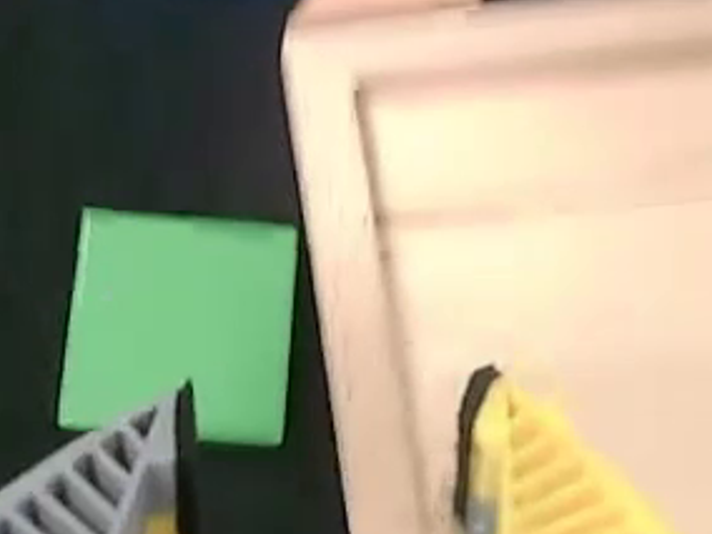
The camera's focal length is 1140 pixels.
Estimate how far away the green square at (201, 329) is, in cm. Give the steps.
Real span ~ 3.5 cm
Endpoints: (67, 317), (292, 338)
Span in pixels = sqrt((292 - 67)**2 + (338 - 317)**2) = 226 px
Distance = focal length * real span / span in pixels = 1140 * 3.5 / 226 = 17.7 cm
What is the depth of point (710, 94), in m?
0.198
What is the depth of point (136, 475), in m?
0.111
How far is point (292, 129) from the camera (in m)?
0.195
